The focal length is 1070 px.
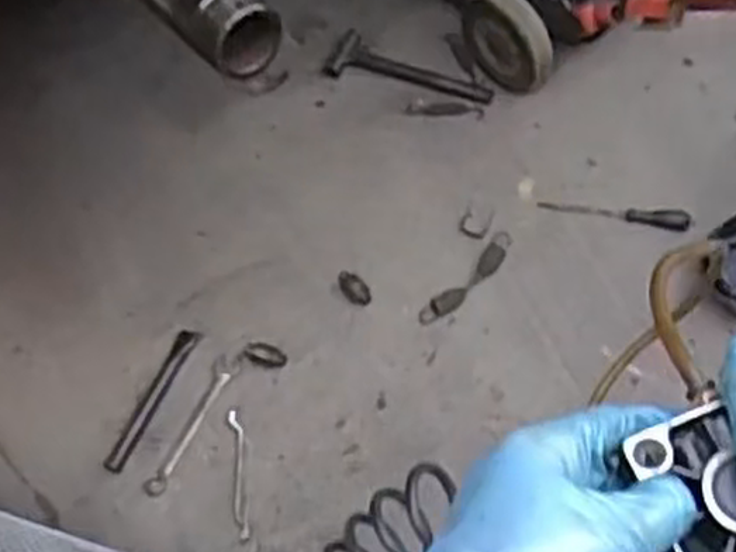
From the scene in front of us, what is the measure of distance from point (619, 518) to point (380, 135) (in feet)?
4.59

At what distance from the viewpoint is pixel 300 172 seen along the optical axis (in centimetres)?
171.1

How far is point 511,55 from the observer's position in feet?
5.54

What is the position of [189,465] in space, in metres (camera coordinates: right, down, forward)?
(-0.241, 0.257, 1.478)

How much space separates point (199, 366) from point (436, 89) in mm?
597

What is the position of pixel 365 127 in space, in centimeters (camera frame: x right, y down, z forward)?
(-0.3, -23.8, 173.9)

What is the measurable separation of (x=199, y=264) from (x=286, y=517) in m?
0.42

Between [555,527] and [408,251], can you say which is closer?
[555,527]

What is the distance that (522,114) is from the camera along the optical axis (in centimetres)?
172.0

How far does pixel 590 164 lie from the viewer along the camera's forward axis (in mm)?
1662

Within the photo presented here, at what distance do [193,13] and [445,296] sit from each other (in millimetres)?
607

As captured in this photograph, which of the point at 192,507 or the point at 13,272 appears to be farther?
the point at 13,272

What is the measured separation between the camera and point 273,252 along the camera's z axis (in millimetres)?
1634

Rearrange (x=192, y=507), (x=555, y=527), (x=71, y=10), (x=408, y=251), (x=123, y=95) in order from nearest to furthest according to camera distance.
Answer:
(x=555, y=527)
(x=192, y=507)
(x=408, y=251)
(x=123, y=95)
(x=71, y=10)

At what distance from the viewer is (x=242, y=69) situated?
3.700 feet

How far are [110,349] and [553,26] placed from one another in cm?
83.0

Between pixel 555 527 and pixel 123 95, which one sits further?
pixel 123 95

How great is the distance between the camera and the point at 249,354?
5.054 feet

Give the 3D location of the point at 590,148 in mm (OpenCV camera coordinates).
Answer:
(351, -201, 1677)

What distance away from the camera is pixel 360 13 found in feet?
5.93

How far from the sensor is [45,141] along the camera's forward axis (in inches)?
69.33

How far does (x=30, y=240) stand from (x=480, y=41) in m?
0.76

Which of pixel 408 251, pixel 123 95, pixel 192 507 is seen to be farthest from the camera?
pixel 123 95
